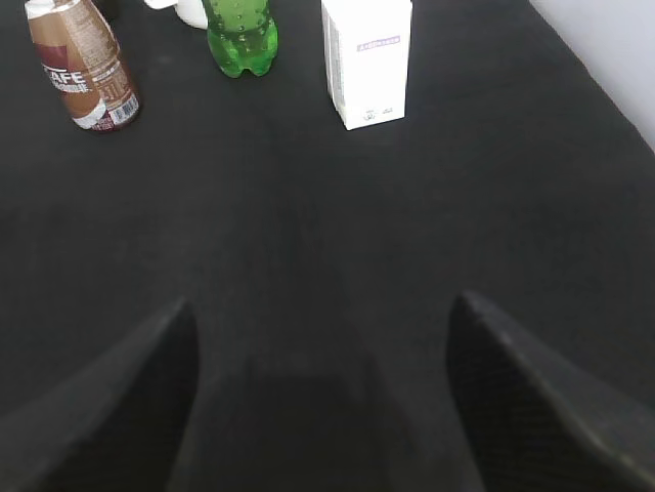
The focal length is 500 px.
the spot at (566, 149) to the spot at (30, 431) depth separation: 294 millimetres
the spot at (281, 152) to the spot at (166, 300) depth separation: 70 millimetres
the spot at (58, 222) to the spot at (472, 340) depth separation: 242 millimetres
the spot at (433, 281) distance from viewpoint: 302 millimetres
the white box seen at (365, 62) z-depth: 340 millimetres
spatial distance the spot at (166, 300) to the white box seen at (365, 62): 202 millimetres
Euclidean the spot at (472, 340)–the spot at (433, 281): 205 millimetres
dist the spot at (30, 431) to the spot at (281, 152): 317 millimetres
